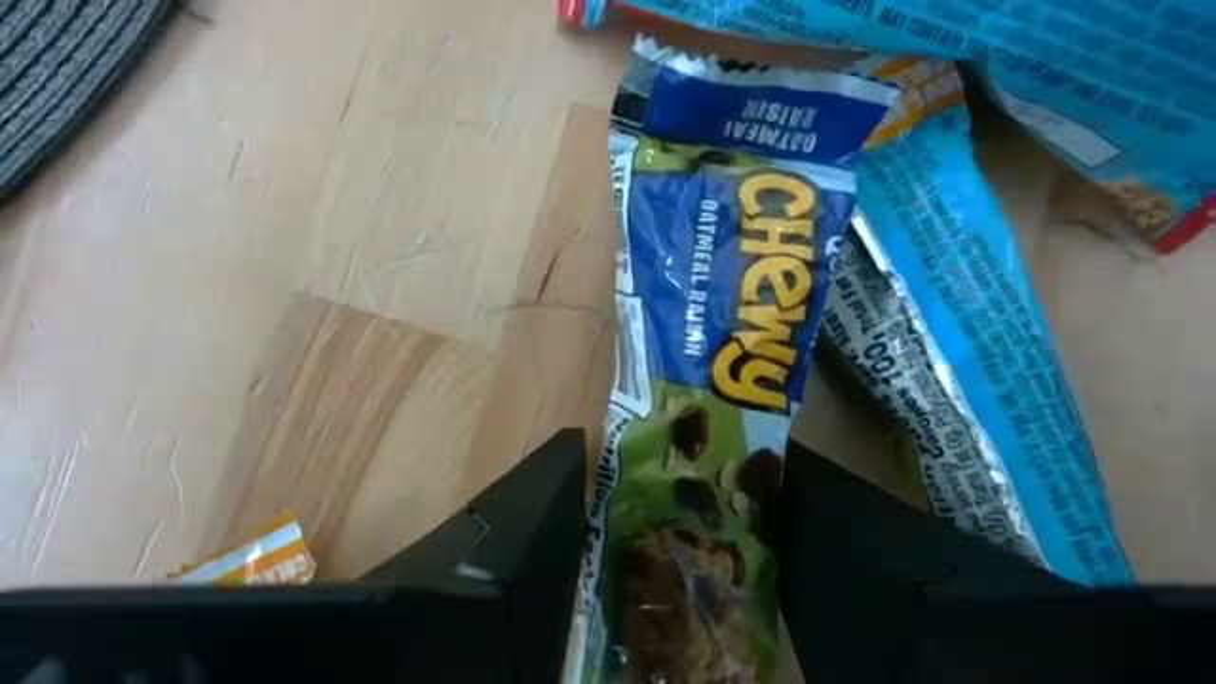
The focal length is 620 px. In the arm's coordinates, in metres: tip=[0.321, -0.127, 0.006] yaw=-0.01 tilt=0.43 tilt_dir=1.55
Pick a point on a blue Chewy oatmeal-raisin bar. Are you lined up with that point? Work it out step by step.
Blue Chewy oatmeal-raisin bar: pixel (732, 325)
Going straight down, the gripper lands at: (670, 454)
Offset right in the image ≈ 0.007 m
Offset up in the image ≈ 0.020 m
Image right, in the arm's axes = (cos(yaw), sin(yaw)) = (cos(-0.01), sin(-0.01)) = (1.000, -0.010)
Image up, in the arm's axes = (-sin(yaw), cos(yaw)) = (0.010, 1.000)
Move = offset right × image right + offset up × image up = 0.007 × (1.000, -0.010) + 0.020 × (0.010, 1.000) = (0.007, 0.020) m
Target = tip + move = (0.321, -0.127) + (0.007, 0.020) = (0.328, -0.107) m
Distance to move = √(0.007² + 0.020²) = 0.021 m
Lined up (within 0.02 m)? 0.021 ≥ 0.02, so no
